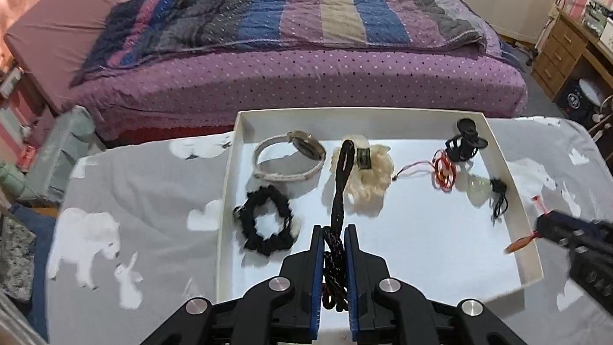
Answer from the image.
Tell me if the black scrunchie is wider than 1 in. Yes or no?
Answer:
Yes.
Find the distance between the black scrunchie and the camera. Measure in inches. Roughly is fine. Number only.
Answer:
9
